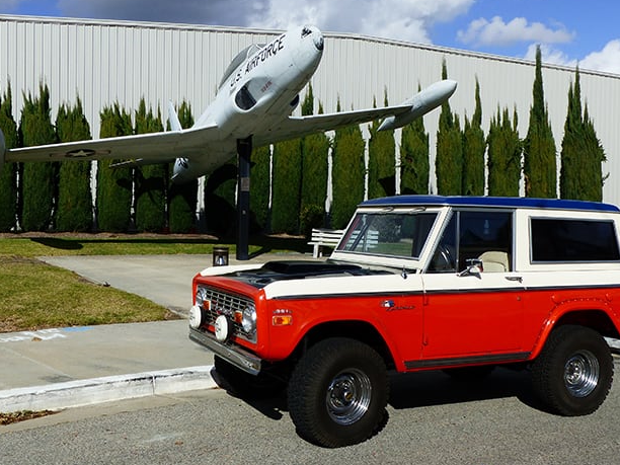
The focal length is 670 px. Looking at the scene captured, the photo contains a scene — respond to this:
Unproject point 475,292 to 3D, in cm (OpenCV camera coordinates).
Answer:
(139, 50, 556)

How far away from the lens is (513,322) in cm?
571

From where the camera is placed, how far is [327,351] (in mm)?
4937

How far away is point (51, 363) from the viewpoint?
24.1 feet

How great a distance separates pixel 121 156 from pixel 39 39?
9315 mm

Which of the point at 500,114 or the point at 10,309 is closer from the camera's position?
the point at 10,309

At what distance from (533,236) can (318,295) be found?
235 centimetres

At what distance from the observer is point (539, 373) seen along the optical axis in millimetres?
5897

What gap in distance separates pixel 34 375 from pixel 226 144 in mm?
14963

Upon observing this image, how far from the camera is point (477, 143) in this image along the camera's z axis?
30304 mm

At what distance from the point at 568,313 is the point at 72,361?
17.3 ft

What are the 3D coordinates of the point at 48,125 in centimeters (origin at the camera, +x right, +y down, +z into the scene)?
(-961, -395, 2452)

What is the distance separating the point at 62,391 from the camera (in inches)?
242

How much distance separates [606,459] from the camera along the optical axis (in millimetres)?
4882

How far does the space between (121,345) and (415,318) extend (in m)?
4.40

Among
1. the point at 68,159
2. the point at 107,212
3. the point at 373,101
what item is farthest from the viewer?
the point at 373,101

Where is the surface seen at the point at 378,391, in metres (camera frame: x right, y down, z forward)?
(0.53, 1.22, 5.14)

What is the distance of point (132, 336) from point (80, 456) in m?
4.07

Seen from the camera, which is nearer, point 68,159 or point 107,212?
point 68,159

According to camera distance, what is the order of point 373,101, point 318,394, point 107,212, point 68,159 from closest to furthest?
point 318,394 → point 68,159 → point 107,212 → point 373,101

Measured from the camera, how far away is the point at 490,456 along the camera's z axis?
4.91 meters

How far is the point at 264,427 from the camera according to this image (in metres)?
5.57
